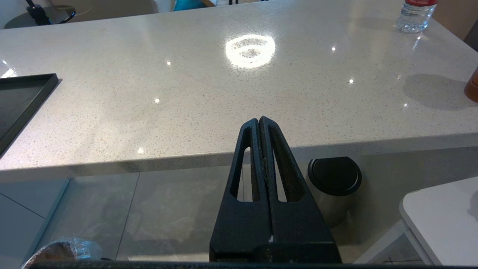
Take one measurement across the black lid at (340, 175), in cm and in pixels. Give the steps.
True size: about 19.5 cm
Edges: (309, 179), (361, 174)
Size in the image = sqrt((361 - 309)^2 + (179 - 174)^2) = 52 px
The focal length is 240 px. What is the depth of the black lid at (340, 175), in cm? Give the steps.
Depth = focal length * true size / size in the image = 240 * 19.5 / 52 = 90.0 cm
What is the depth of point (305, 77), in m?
0.487
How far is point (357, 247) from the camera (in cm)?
101.2
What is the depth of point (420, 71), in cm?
47.0
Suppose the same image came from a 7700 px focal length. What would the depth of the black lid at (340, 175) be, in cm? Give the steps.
Depth = focal length * true size / size in the image = 7700 * 19.5 / 52 = 2887.5 cm
